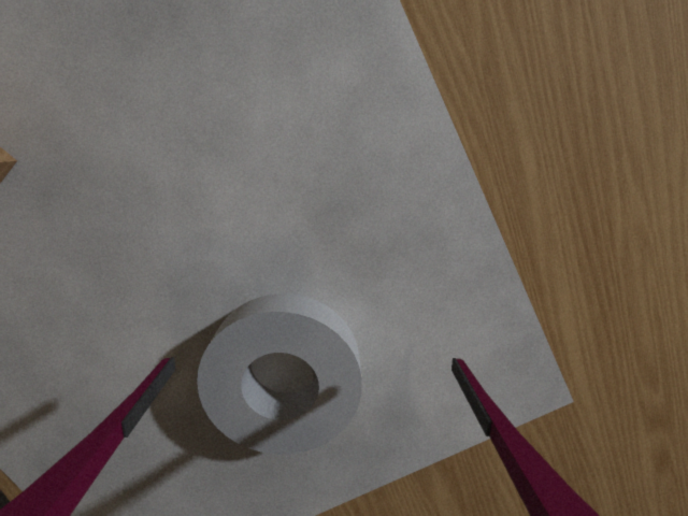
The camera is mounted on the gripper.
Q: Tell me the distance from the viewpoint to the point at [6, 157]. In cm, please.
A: It's 15.3 centimeters away.
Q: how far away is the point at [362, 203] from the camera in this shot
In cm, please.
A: It's roughly 16.4 centimeters from the lens.
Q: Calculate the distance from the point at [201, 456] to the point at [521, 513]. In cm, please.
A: I get 16.9 centimeters.
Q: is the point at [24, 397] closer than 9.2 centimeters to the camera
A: No
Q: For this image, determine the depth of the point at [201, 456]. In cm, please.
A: The camera is 19.8 centimeters from the point at [201, 456].
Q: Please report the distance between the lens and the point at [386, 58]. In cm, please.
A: 14.9 centimeters.
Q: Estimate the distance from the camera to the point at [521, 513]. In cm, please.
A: Its depth is about 21.3 centimeters.
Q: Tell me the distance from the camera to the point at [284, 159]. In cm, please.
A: Looks like 15.9 centimeters.
